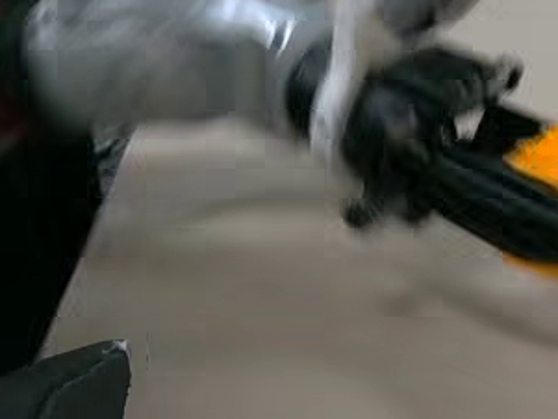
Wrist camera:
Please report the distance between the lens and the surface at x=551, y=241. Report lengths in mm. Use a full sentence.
From where the picture was taken, the surface at x=551, y=241 is about 235 millimetres away.
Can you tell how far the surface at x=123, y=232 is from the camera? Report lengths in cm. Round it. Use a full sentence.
Seen from the camera, the surface at x=123, y=232 lies at a depth of 36 centimetres.
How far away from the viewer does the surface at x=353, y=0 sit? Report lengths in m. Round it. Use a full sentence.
The surface at x=353, y=0 sits 0.26 metres from the camera.
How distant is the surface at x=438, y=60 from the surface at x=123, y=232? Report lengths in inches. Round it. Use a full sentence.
Measured in 3D, the distance from the surface at x=123, y=232 to the surface at x=438, y=60 is 7 inches.
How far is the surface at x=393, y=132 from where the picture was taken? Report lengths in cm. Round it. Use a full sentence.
From the lens, the surface at x=393, y=132 is about 26 centimetres away.
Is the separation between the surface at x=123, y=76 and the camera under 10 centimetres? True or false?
False
